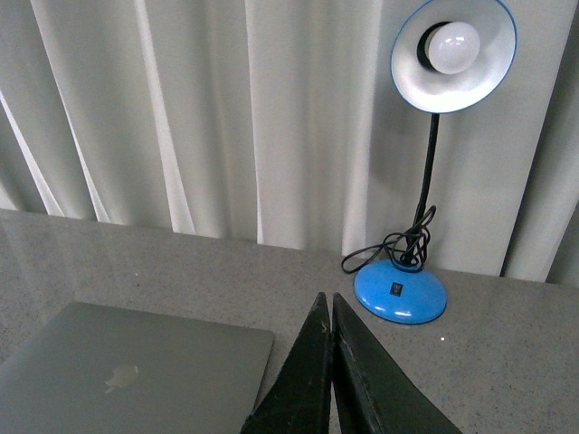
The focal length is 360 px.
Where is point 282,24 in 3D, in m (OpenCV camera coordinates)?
(-0.010, -0.266, 0.483)

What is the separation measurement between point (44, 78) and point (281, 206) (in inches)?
18.67

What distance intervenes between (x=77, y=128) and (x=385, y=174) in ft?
1.74

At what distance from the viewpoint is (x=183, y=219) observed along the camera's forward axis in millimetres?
693

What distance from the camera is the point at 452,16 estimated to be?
357 mm

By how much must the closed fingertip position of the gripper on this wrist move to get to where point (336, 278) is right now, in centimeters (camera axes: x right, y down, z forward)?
(6.8, 7.1, 49.5)

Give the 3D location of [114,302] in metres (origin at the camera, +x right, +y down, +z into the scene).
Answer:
(-0.264, 0.122, 0.539)

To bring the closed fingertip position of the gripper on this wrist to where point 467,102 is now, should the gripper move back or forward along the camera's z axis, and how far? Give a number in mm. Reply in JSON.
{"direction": "forward", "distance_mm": 275}

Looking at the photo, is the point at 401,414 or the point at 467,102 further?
the point at 467,102

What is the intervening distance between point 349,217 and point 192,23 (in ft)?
1.26

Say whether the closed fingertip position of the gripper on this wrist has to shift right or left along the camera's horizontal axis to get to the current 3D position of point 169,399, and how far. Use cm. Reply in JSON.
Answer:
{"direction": "left", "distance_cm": 14.0}

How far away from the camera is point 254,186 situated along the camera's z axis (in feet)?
2.15

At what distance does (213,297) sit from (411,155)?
37.3 cm

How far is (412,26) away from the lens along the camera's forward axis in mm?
365

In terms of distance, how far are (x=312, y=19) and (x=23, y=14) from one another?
46.4 centimetres

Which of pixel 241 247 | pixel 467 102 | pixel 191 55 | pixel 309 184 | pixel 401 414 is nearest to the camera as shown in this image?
pixel 401 414

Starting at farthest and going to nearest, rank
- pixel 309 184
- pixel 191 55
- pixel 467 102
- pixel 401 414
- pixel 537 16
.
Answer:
pixel 309 184 > pixel 191 55 > pixel 537 16 > pixel 467 102 > pixel 401 414

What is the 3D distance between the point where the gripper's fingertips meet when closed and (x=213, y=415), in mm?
341

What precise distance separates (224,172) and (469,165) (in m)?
0.41

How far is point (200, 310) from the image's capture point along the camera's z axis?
0.53m

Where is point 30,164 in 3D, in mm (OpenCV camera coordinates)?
(-514, -114, 706)

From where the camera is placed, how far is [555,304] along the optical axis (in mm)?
543

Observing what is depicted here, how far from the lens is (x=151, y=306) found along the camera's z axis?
20.99 inches

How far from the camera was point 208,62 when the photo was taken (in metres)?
0.56

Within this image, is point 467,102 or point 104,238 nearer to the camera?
point 467,102

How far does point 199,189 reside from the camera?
2.128 ft

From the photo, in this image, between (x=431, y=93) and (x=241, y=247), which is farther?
(x=241, y=247)
